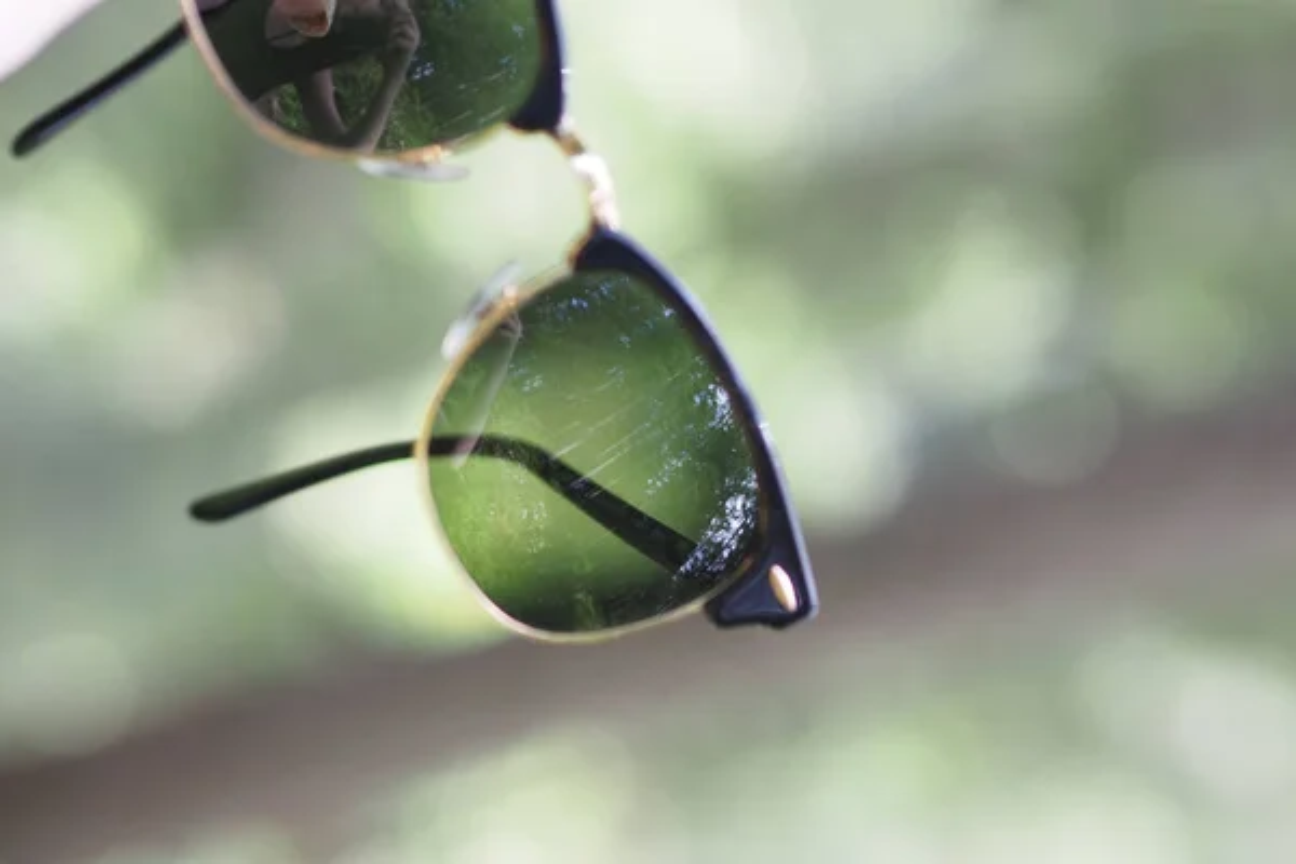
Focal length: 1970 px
Operator: Measure the straight-line distance from the spot at pixel <670, 478> to the dark frame edge at <780, 513>. (Unit: metres) Digits only.
Robot: 0.015
Operator: Tell me if the dark frame edge at <780, 513> is nearer to the camera than 0.5m. Return a boolean.
Robot: true
Operator: camera to the metal nose bridge distance pls
(Unit: metres) Digits only.
Robot: 0.264
Operator: How far does the gold metal rim at <437, 523> lie from the point of view of this shot? (Unit: metres) Digits only.
Robot: 0.271
Operator: Work out how far the gold metal rim at <437, 523> is from the temple arm at <480, 448>. (Unit: metres) Digits only.
Robot: 0.014
Operator: How far away does the green tinted lens at <592, 463> sit from the point where this was shot? (Unit: metres) Digits only.
Robot: 0.264
Operator: At what distance from the camera does the temple arm at <480, 448> appear? (Unit: metres) Digits only.
Robot: 0.265
Operator: How far from the camera would you say the spot at pixel <670, 478> is? (Unit: metres) Digits only.
Robot: 0.264
